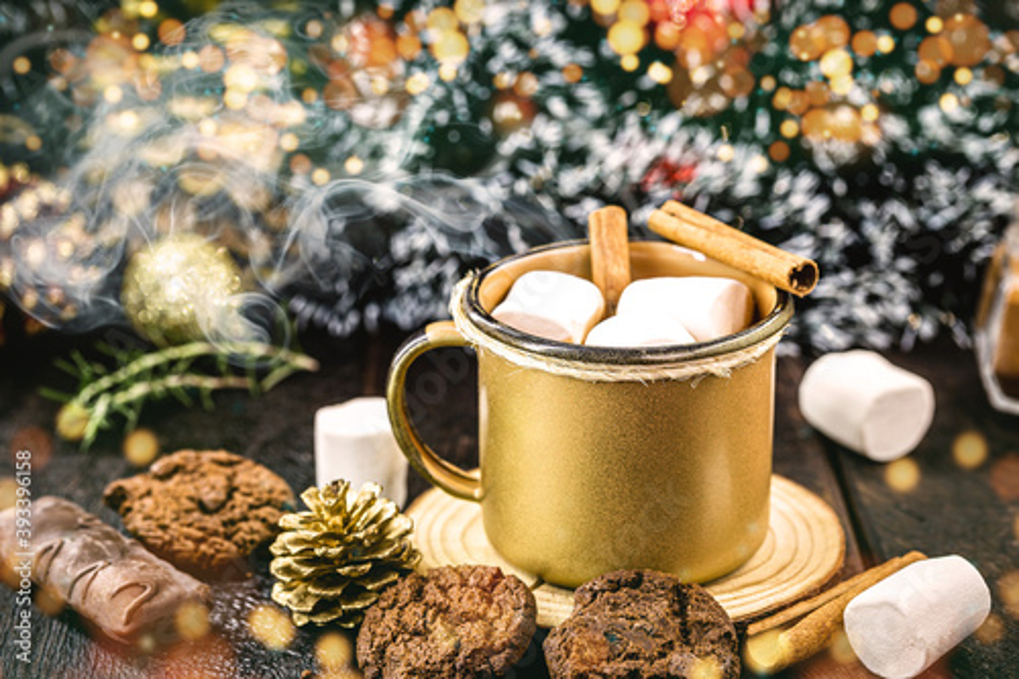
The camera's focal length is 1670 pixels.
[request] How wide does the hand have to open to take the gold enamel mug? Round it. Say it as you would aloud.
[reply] nine centimetres
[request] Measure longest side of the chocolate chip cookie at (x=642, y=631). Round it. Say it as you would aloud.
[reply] four centimetres
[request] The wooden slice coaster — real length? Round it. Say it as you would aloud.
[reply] twelve centimetres
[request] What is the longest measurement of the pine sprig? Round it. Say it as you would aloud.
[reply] ten centimetres
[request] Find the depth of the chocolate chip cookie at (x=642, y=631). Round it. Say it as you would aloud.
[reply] forty-one centimetres
